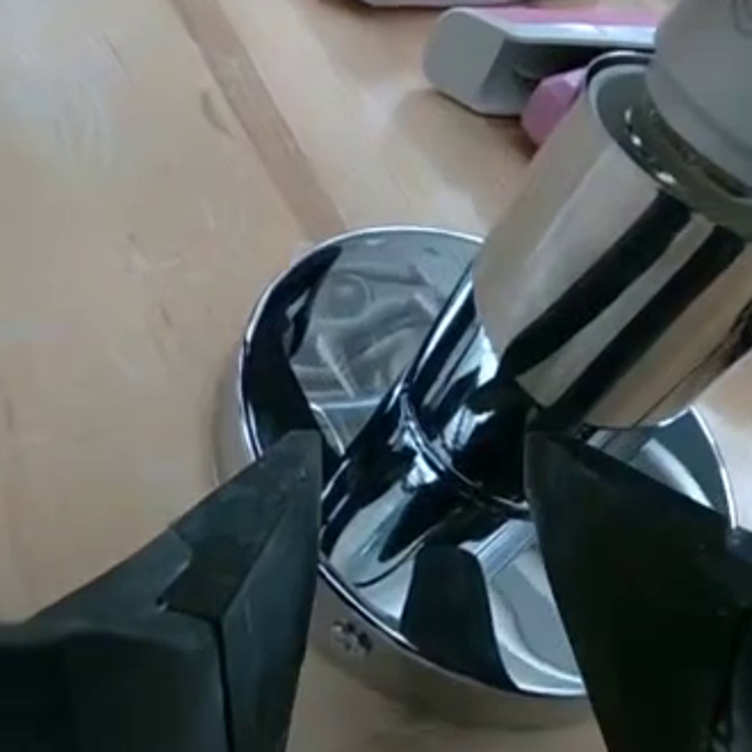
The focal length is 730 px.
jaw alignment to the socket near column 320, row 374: left: 2.0 centimetres; up: 0.4 centimetres
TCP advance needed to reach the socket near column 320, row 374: 3.1 centimetres
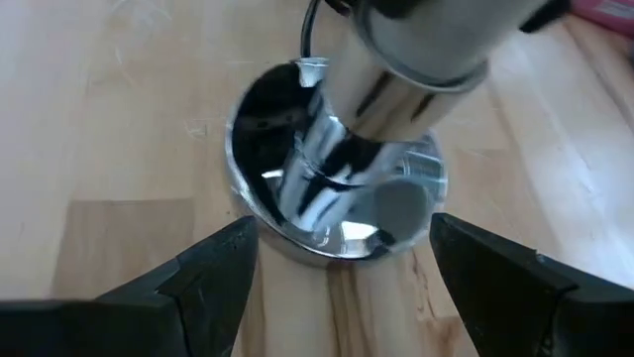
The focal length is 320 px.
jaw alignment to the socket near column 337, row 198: left: 0.3 centimetres; up: 0.6 centimetres
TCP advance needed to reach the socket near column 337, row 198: 1.5 centimetres
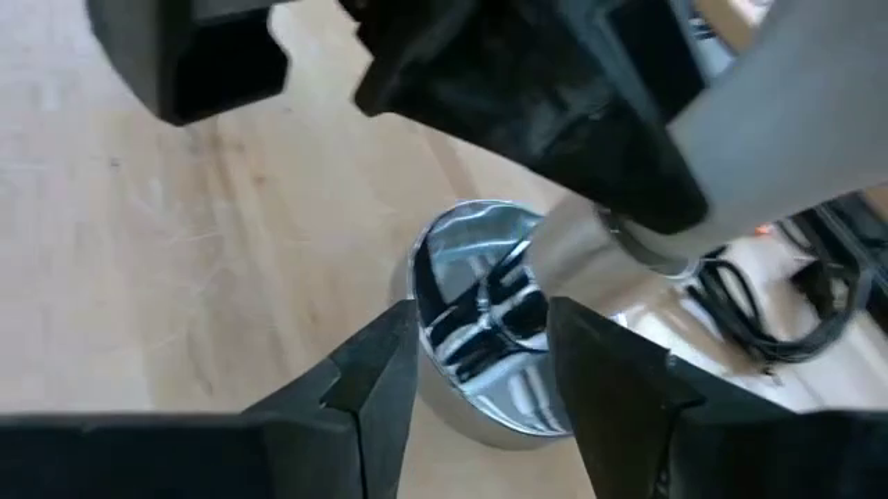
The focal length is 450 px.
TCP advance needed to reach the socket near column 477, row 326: 4.7 centimetres
